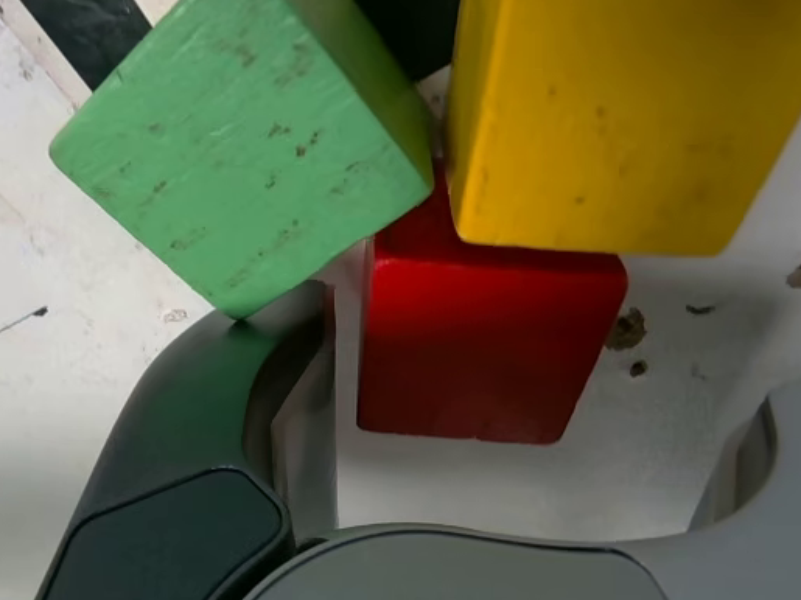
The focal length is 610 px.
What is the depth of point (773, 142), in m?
0.074
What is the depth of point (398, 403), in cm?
10.7
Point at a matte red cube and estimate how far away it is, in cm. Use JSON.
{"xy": [481, 336], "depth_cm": 9.7}
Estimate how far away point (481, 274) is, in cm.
9.1
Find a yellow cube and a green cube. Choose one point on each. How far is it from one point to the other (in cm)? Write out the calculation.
Yellow cube: pixel (622, 122), depth ≈ 7.4 cm
Green cube: pixel (252, 142), depth ≈ 8.1 cm
Offset in the image plane ≈ 4.6 cm
Depth offset = 8.1 - 7.4 = 0.7 cm
Total distance = √(offset in the image plane² + depth offset²) = √(4.6² + 0.7²) = 4.7 cm
